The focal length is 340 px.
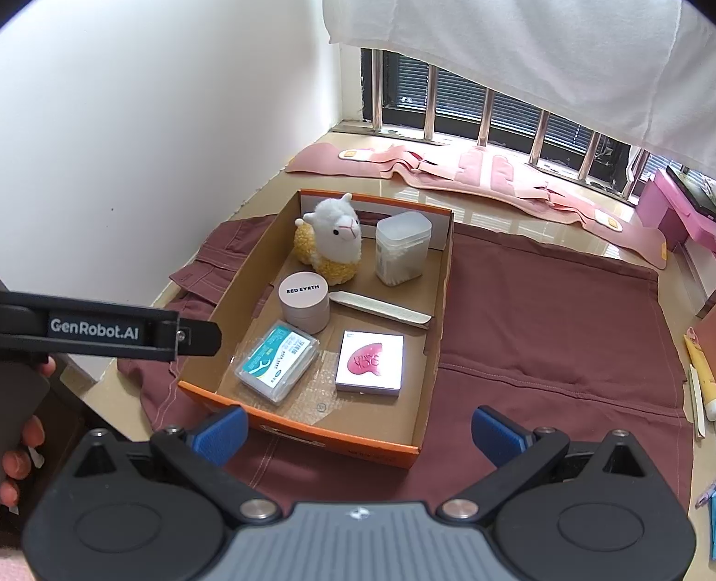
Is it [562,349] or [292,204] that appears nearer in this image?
[562,349]

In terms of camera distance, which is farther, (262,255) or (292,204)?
(292,204)

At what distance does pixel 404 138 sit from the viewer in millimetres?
792

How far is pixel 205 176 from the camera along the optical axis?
0.496 m

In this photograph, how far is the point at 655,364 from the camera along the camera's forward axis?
351 millimetres

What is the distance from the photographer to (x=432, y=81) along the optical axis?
2.206 feet

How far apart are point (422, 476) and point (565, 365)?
0.224 m

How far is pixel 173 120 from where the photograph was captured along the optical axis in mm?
391

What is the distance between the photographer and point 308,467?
0.964 feet

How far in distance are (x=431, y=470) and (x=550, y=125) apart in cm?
85.2

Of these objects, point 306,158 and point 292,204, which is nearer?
point 292,204

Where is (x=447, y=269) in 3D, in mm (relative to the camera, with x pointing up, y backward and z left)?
(25, -384, -102)

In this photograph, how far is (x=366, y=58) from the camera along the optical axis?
29.92 inches

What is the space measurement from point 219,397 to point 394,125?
822 millimetres

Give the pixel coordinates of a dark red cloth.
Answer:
[546,326]

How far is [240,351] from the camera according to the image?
0.381 metres

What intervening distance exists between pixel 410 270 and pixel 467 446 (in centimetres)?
22.8

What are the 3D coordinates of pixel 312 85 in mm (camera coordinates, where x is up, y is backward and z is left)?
(485, -707, 105)
